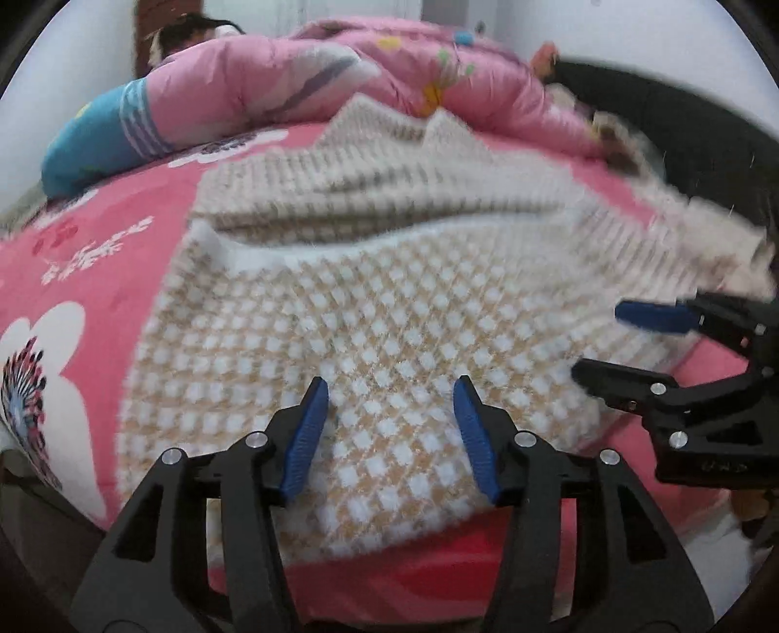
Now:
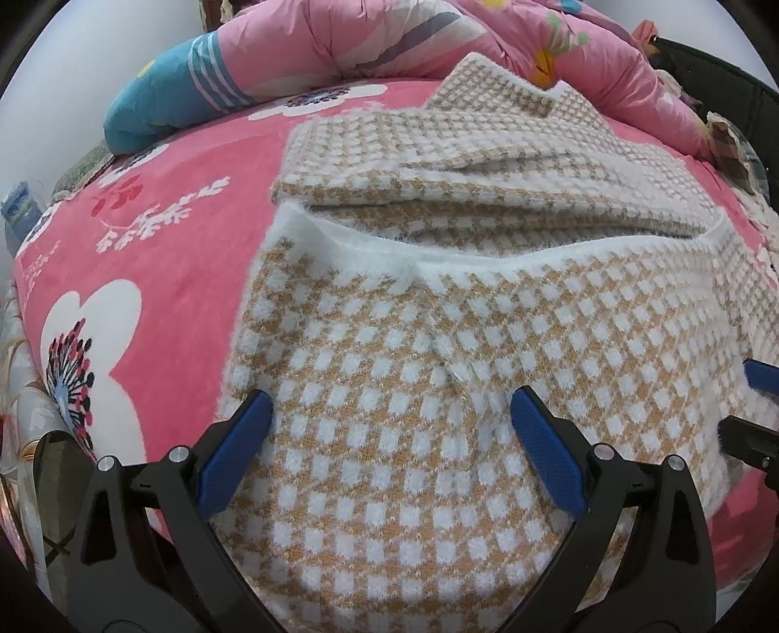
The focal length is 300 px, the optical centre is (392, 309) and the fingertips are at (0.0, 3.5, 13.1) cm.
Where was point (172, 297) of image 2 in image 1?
[109, 309]
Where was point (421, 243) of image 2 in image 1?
[293, 245]
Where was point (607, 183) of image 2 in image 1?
[454, 185]
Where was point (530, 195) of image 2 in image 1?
[376, 202]
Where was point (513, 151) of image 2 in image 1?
[369, 172]
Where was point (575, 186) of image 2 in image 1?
[418, 190]
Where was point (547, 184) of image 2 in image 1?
[395, 192]
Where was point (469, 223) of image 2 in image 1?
[330, 230]
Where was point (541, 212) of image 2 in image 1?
[388, 213]
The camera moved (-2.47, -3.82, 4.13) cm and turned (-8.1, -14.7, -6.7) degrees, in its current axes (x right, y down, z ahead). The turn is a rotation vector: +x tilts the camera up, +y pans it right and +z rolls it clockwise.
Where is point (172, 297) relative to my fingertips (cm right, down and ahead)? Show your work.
Match in image 1: (109, 309)
Lens distortion: too large to triangulate
Depth ≈ 14.9 cm
Right of the camera ≈ -13.6 cm
Down from the camera ≈ -0.8 cm
From the fingertips = (right, down, depth) - fingertips = (-13.6, -0.8, 14.9) - (0.0, 3.5, 13.1) = (-13.6, -4.3, 1.8) cm
Would the fingertips close on that exact spot? no
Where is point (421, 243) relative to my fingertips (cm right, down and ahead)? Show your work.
Match in image 1: (293, 245)
Lens distortion: small
Without the rotation = (293, 245) rotated by (8.1, 14.7, 6.7) degrees = (381, 196)
Parallax in y = 196 - 243 = -47 px
Pixels from centre = 196 - 309 = -113 px
Depth = (focal length × move down - pixels from centre × move ahead) / parallax = (300 × (-3.82) - (-113) × 4.13) / (-47) = (-1146 - (-466.69)) / (-47) = -679.31 / (-47) = 14.5 cm
Right of the camera = (x - centre x) × depth / focal length = (421 - 392) × 14.5 / 300 = 1.4 cm
Down from the camera = (y - centre y) × depth / focal length = (243 - 309) × 14.5 / 300 = -3.2 cm
From the fingertips = (right, down, depth) - fingertips = (1.4, -3.2, 14.5) - (0.0, 3.5, 13.1) = (1.4, -6.7, 1.4) cm
Would the fingertips close on that exact spot? no
